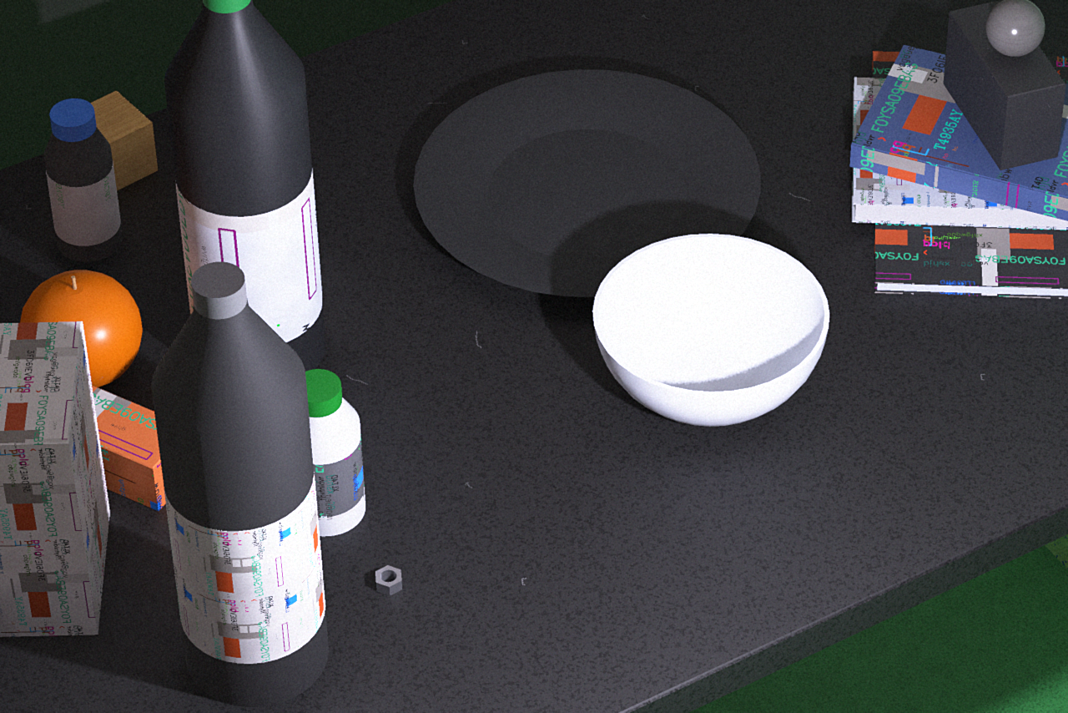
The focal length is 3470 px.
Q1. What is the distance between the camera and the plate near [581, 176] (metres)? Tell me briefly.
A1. The z-distance from the camera to the plate near [581, 176] is 2.45 m.

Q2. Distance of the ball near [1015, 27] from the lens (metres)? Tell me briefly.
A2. The ball near [1015, 27] sits 2.34 m from the camera.

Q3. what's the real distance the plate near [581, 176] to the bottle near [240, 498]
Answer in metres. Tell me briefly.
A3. Measured point to point, the plate near [581, 176] and the bottle near [240, 498] are 0.55 m apart.

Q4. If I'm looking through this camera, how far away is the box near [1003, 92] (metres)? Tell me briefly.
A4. The box near [1003, 92] appears at a camera distance of 2.34 m.

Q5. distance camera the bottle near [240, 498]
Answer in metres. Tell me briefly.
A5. The bottle near [240, 498] is at a depth of 1.98 m.

